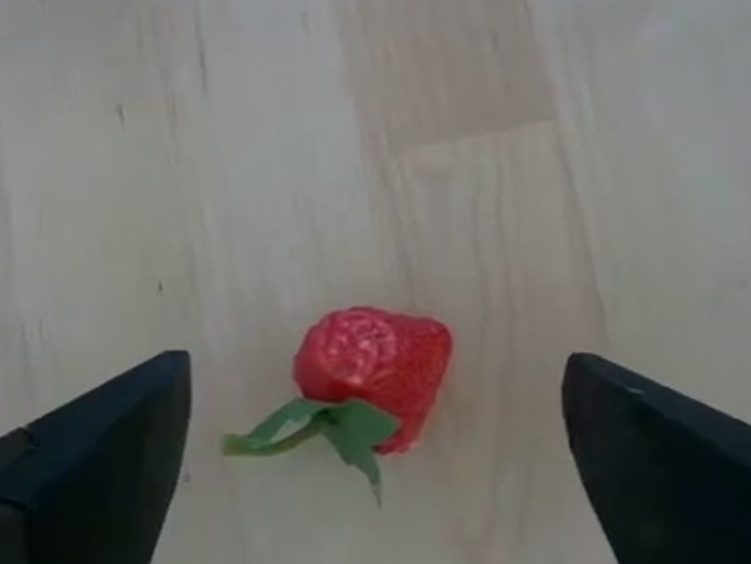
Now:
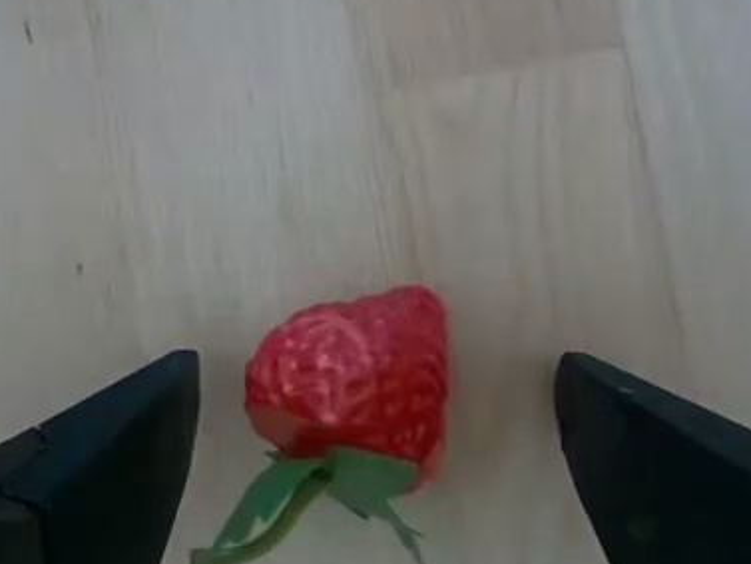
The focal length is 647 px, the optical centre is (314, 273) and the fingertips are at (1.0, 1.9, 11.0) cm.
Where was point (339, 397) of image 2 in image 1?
[367, 370]
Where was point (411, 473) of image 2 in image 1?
[396, 424]
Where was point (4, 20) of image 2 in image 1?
[102, 103]
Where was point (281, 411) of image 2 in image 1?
[323, 368]
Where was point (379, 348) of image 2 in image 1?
[403, 346]
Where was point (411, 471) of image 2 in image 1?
[397, 423]
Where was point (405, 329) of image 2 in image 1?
[422, 338]
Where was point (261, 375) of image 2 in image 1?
[317, 342]
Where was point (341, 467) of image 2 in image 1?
[350, 415]
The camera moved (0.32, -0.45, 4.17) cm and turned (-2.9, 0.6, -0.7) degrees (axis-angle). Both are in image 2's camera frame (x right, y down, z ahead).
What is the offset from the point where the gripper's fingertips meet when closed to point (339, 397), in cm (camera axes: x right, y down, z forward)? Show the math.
Same point in image 1: (367, 370)
Lens distortion: small
Without the rotation = (367, 370) rotated by (2.9, -0.6, 0.7) degrees = (359, 337)
Parallax in y = 337 − 397 = -60 px
Pixels from centre = 337 − 273 = 64 px
Depth = (focal length × move down − pixels from centre × move ahead) / parallax = (647 × (-0.45) − 64 × 4.17) / (-60) = (-291.15 − 266.88) / (-60) = -558.03 / (-60) = 9.3 cm
Right of the camera = (x − centre x) × depth / focal length = (339 − 314) × 9.3 / 647 = 0.4 cm
Down from the camera = (y − centre y) × depth / focal length = (397 − 273) × 9.3 / 647 = 1.8 cm
From the fingertips = (right, down, depth) − fingertips = (0.4, 1.8, 9.3) − (1.0, 1.9, 11.0) = (-0.6, -0.1, -1.7) cm
Between the fingers? yes
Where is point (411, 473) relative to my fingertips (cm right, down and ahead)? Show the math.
Same point in image 1: (396, 424)
Lens distortion: small
Without the rotation = (396, 424) rotated by (2.9, -0.6, 0.7) degrees = (387, 391)
Parallax in y = 391 − 473 = -82 px
Pixels from centre = 391 − 273 = 118 px
Depth = (focal length × move down − pixels from centre × move ahead) / parallax = (647 × (-0.45) − 118 × 4.17) / (-82) = (-291.15 − 492.06) / (-82) = -783.21 / (-82) = 9.6 cm
Right of the camera = (x − centre x) × depth / focal length = (411 − 314) × 9.6 / 647 = 1.4 cm
Down from the camera = (y − centre y) × depth / focal length = (473 − 273) × 9.6 / 647 = 3.0 cm
From the fingertips = (right, down, depth) − fingertips = (1.4, 3.0, 9.6) − (1.0, 1.9, 11.0) = (0.4, 1.1, -1.4) cm
Between the fingers? yes
